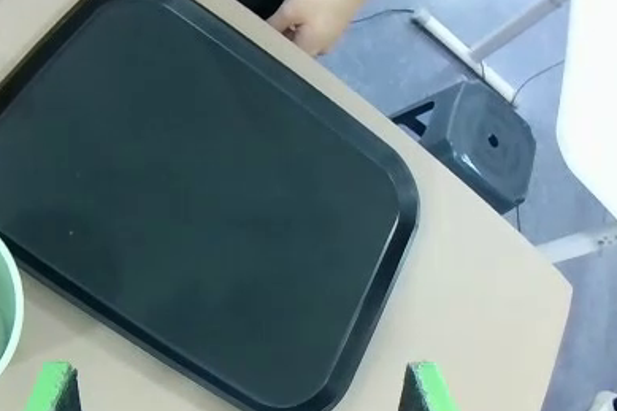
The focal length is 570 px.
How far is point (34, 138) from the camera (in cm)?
39.8
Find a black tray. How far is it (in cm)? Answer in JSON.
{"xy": [156, 167], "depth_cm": 42.9}
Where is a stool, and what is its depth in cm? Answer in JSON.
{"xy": [476, 135], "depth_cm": 123.1}
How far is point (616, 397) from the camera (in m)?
1.694
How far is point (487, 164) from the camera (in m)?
1.222
